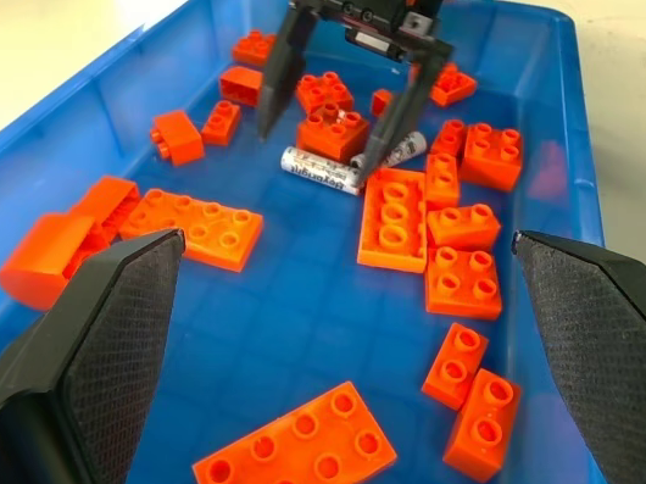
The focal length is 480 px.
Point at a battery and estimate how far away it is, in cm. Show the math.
Location: (301, 163)
Opposite edges: (282, 156), (355, 182)
Apparent size = √((355 - 282)² + (182 - 156)²) = 77 px
Actual size ≈ 4.3 cm
Distance = focal length · actual size / apparent size = 480 · 4.3 / 77 = 26.8 cm
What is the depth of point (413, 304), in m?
0.206
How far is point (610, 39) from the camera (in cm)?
40.9
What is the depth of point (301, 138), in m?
0.266
